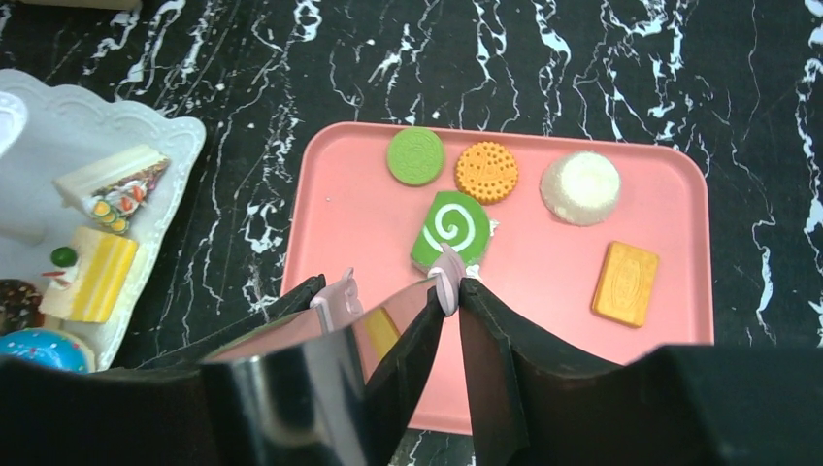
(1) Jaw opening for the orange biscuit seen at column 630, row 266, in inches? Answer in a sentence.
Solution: The real width of the orange biscuit seen at column 630, row 266 is roughly 1.4 inches.
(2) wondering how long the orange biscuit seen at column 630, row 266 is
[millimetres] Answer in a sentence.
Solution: The overall length of the orange biscuit seen at column 630, row 266 works out to 56 millimetres.
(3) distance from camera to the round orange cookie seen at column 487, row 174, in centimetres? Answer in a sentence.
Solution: The round orange cookie seen at column 487, row 174 lies at roughly 32.0 centimetres from the camera.
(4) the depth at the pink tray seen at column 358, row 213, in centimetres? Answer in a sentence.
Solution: The pink tray seen at column 358, row 213 lies at roughly 32.9 centimetres from the camera.
